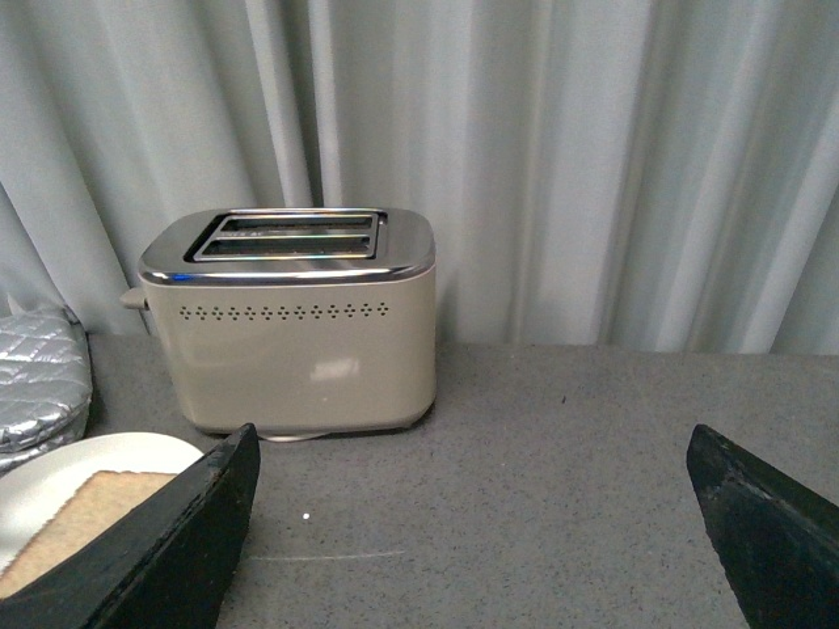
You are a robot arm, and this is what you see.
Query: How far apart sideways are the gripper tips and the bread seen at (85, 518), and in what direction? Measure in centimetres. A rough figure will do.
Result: 22 cm left
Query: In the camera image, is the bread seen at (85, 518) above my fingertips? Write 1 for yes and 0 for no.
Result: 0
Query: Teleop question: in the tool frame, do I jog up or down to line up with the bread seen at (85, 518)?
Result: down
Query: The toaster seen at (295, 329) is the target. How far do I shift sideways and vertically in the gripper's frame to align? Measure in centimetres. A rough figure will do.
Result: 11 cm left, then 15 cm down
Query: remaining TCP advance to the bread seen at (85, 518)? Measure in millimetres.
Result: 144 mm
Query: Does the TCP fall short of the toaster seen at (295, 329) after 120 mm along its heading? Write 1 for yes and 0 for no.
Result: 1
